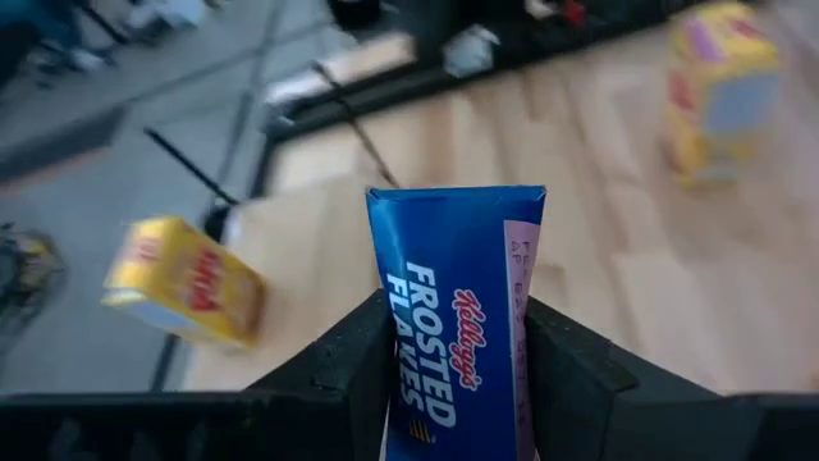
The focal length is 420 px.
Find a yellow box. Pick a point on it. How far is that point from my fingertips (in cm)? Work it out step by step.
Where the fingertips would meet: at (451, 307), depth: about 11.0 cm
Yellow box: at (181, 283), depth: about 31.9 cm
Ahead = object depth - fingertip depth = 31.9 - 11.0 = 20.9 cm
Right of the fingertips: about -19.0 cm
Down from the fingertips: about 1.9 cm
Straight-line distance = sqrt(ahead^2 + right^2 + down^2) = sqrt(20.9^2 + (-19.0)^2 + 1.9^2) = 28.3 cm
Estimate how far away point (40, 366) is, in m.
1.852
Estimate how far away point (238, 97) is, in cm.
255.4
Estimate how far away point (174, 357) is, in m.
1.589
